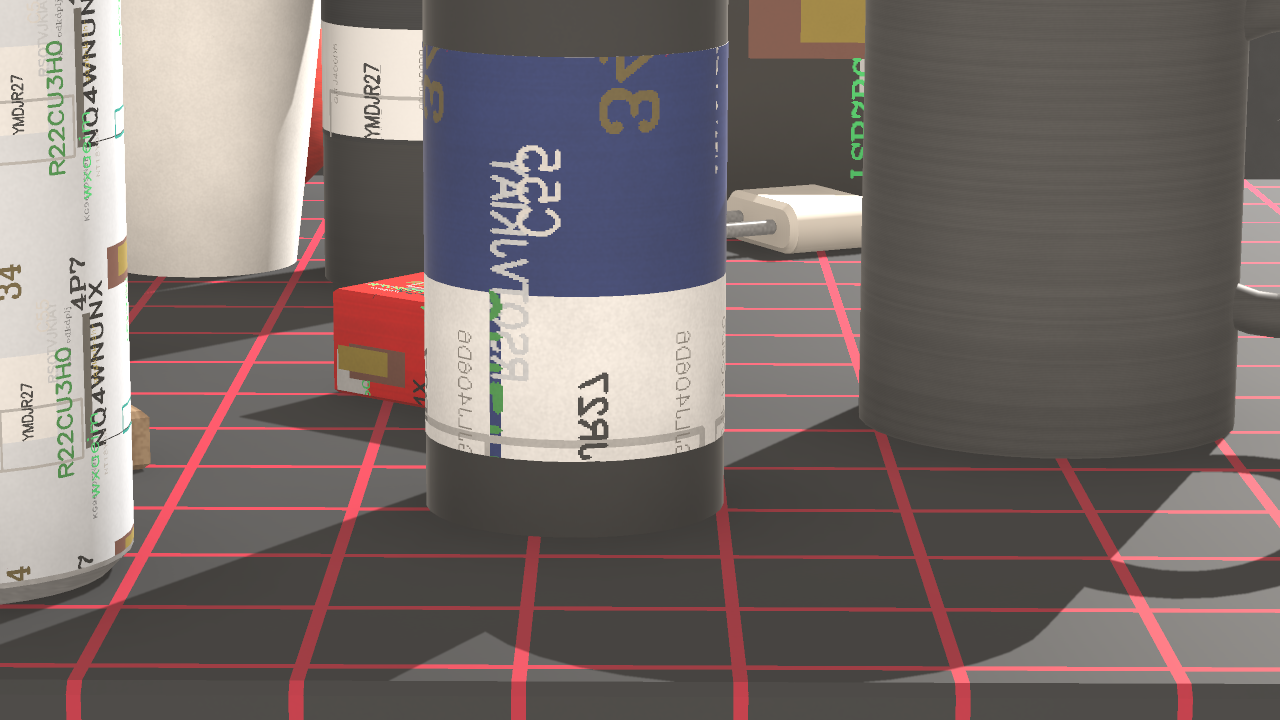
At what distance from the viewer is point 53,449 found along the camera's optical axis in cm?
61.0

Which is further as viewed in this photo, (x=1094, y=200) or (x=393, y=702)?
(x=1094, y=200)

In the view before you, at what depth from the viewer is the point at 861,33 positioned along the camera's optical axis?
1.03m

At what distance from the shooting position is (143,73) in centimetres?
92.7

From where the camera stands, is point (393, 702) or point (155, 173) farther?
point (155, 173)

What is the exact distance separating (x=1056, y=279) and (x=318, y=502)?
16.2 centimetres

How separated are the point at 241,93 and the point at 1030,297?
28.7 centimetres

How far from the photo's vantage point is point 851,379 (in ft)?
2.66

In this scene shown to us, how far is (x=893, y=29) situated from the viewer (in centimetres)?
73.5

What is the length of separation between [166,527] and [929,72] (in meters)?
0.19

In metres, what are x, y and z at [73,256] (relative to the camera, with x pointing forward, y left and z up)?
(0.608, 0.100, 0.018)

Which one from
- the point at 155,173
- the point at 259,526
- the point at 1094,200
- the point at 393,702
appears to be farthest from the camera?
the point at 155,173

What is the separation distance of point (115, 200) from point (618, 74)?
0.10 meters

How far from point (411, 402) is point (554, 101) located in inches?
5.90

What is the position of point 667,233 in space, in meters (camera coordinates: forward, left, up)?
(0.657, -0.005, 0.024)

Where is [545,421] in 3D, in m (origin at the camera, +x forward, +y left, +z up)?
(0.658, 0.018, -0.012)

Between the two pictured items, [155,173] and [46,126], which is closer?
[46,126]

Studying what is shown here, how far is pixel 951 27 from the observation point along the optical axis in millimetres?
722

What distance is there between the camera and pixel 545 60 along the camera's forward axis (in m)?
0.65

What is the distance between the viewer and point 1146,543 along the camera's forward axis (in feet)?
2.17

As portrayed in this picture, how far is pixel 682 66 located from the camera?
653 millimetres

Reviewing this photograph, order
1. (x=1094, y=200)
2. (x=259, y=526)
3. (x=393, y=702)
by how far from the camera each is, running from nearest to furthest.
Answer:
(x=393, y=702)
(x=259, y=526)
(x=1094, y=200)
